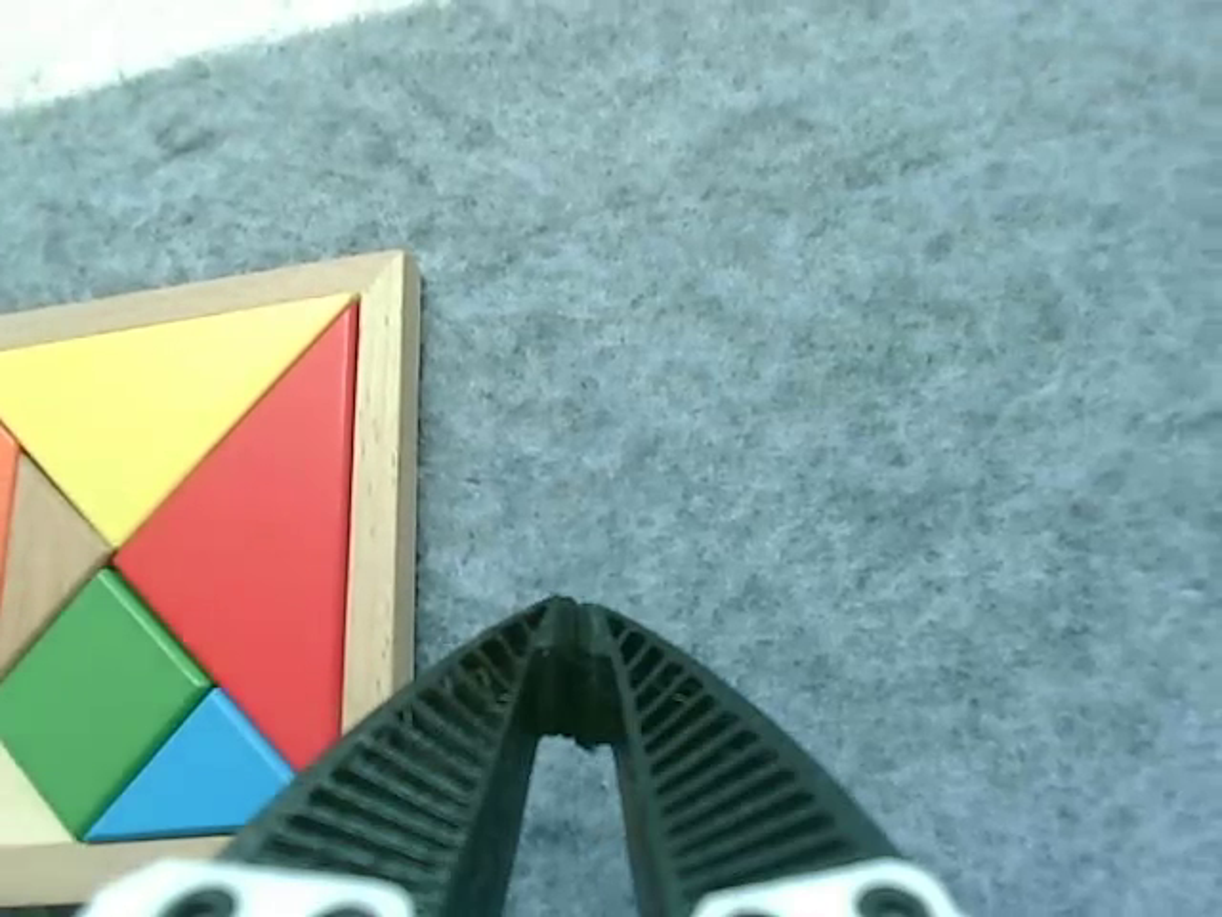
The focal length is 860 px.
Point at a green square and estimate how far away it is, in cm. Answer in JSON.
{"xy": [100, 692], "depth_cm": 16.0}
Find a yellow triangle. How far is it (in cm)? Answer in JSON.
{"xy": [117, 411], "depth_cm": 17.9}
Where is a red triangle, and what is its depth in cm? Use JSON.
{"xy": [239, 562], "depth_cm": 16.3}
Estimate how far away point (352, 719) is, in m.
0.150
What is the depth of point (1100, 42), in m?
0.173
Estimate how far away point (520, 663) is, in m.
0.111
